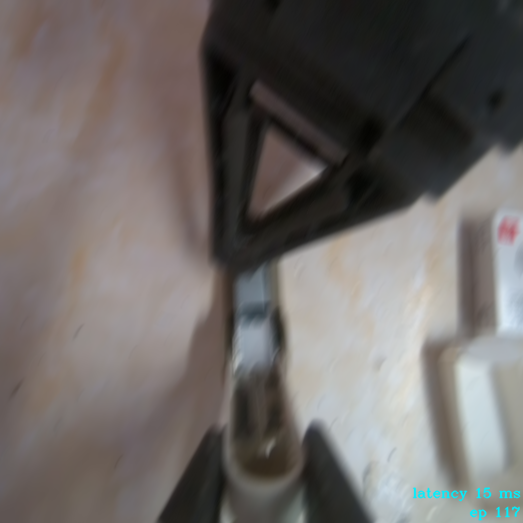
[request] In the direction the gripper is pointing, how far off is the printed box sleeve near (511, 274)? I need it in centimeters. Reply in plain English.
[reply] 6.9 centimetres in the pointing direction.
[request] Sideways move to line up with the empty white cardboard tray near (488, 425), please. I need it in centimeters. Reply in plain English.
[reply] Should be 10.9 centimetres right.
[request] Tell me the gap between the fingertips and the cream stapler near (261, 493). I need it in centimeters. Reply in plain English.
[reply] Looks like 1.9 centimetres.
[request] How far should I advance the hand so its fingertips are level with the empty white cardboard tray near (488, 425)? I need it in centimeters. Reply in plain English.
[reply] 4.0 centimetres ahead.
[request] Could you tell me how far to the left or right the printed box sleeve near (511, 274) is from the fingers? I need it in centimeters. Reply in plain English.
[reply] Probably 11.9 centimetres right.
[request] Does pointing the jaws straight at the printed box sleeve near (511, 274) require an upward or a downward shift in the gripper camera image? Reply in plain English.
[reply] Up, in its own frame.
